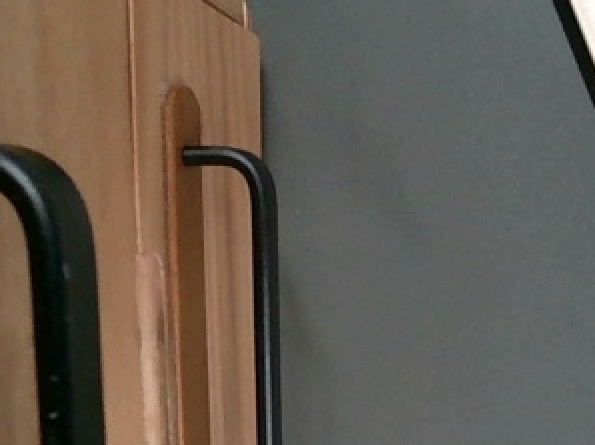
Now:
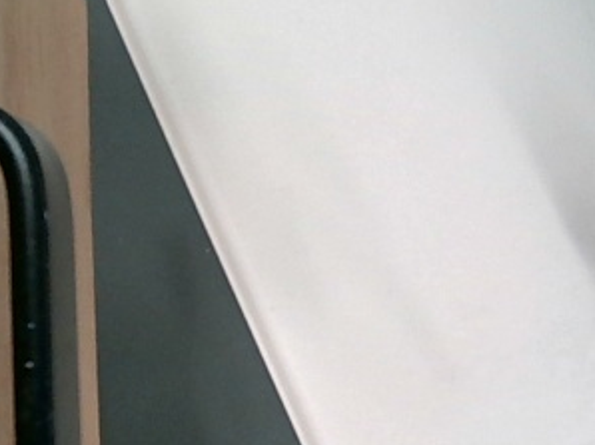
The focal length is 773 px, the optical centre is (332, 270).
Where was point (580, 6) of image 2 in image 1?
out of view
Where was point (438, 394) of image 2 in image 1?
out of view
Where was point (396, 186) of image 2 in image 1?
out of view
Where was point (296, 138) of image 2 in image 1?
out of view
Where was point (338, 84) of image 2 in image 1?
out of view
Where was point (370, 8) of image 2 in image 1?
out of view
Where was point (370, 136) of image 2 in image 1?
out of view
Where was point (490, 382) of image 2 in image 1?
out of view
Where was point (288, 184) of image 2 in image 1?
out of view
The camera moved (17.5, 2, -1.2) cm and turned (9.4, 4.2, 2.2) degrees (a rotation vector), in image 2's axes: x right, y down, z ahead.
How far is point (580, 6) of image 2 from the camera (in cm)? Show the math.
In image 1: out of view, so can't triangulate
Depth by eye ~ 38.7 cm
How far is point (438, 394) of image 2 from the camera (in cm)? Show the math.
In image 1: out of view, so can't triangulate
Depth by eye ~ 38.8 cm
